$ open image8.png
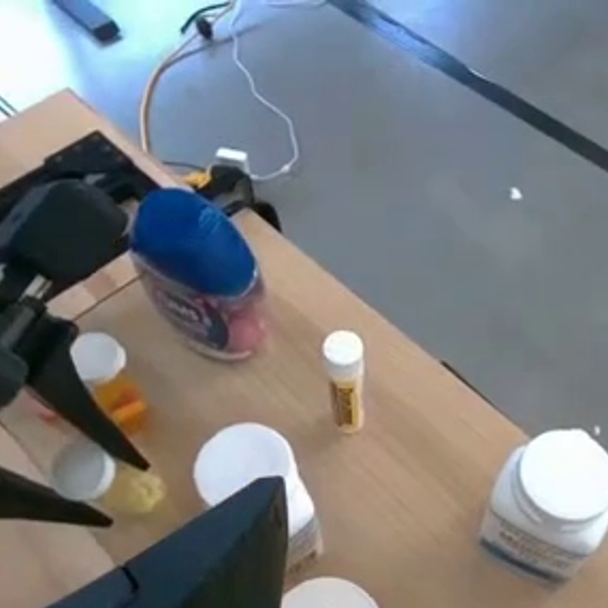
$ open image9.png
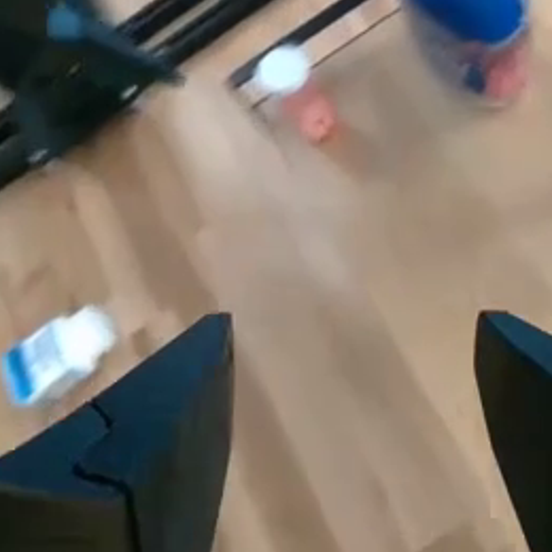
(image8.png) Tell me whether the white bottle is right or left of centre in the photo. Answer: right
